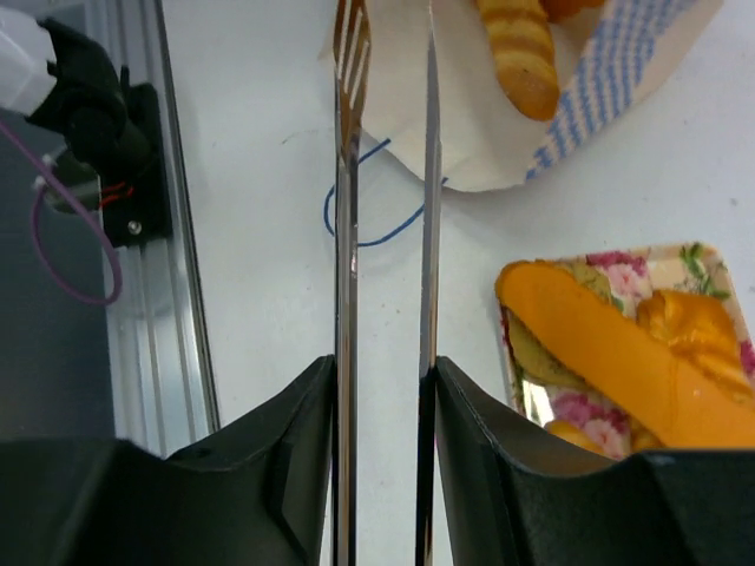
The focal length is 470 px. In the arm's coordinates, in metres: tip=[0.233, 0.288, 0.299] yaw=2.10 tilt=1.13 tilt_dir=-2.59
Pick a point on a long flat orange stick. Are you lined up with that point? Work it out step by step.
Long flat orange stick: pixel (602, 348)
Where the gripper would land if lowered vertically: (399, 389)
Offset right in the image ≈ 0.160 m
Offset up in the image ≈ 0.028 m
Image right, in the arm's axes = (cos(yaw), sin(yaw)) = (cos(2.10), sin(2.10)) = (-0.505, 0.863)
Image up, in the arm's axes = (-sin(yaw), cos(yaw)) = (-0.863, -0.505)
Move = offset right × image right + offset up × image up = 0.160 × (-0.505, 0.863) + 0.028 × (-0.863, -0.505) = (-0.105, 0.124) m
Target = tip + move = (0.233, 0.288) + (-0.105, 0.124) = (0.128, 0.412) m
Length of the move = √((-0.105)² + 0.124²) = 0.162 m
Lined up (within 0.02 m)? 0.162 ≥ 0.02, so no
